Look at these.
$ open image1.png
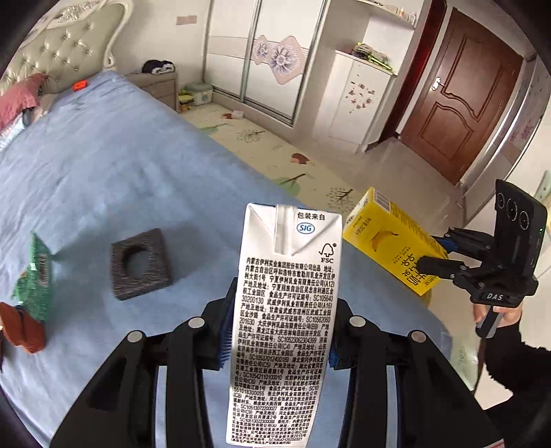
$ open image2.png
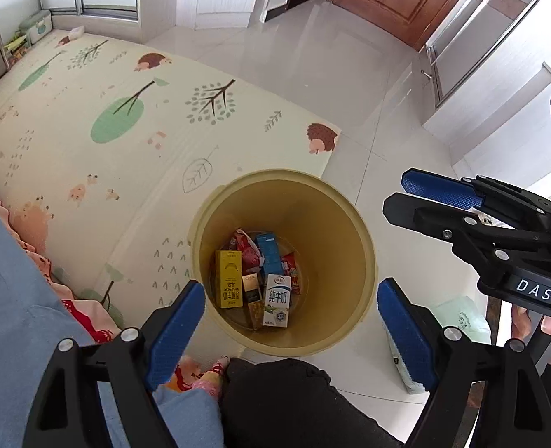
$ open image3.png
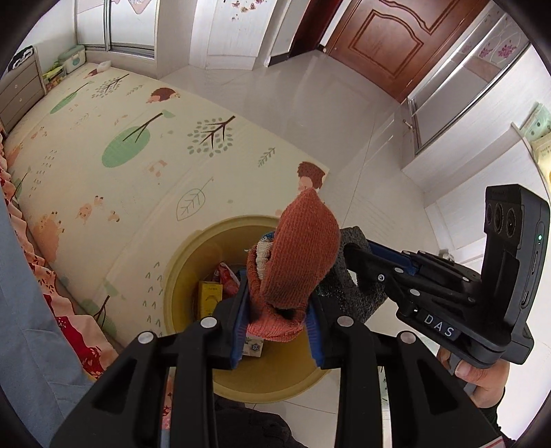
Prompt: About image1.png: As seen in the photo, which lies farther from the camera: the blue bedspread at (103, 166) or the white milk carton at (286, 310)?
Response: The blue bedspread

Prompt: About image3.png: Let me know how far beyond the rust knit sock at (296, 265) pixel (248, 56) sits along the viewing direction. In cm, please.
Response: About 79 centimetres

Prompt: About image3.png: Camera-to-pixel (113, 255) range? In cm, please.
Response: About 45 centimetres

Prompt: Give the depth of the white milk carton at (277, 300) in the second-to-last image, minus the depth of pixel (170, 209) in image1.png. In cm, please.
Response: 27 centimetres

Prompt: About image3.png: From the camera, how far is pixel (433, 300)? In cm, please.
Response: About 9 centimetres

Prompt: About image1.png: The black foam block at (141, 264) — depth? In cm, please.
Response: About 19 centimetres

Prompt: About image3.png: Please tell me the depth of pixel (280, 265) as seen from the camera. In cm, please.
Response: About 8 centimetres

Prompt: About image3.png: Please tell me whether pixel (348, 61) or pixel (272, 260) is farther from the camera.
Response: Pixel (348, 61)

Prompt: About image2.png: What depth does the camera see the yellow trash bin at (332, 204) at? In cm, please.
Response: About 43 centimetres

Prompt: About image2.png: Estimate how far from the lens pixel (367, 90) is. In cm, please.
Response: About 103 centimetres

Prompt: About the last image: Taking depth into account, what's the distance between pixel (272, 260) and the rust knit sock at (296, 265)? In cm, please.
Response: About 1 centimetre

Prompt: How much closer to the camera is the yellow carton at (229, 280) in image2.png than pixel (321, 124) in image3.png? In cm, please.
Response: 41 centimetres

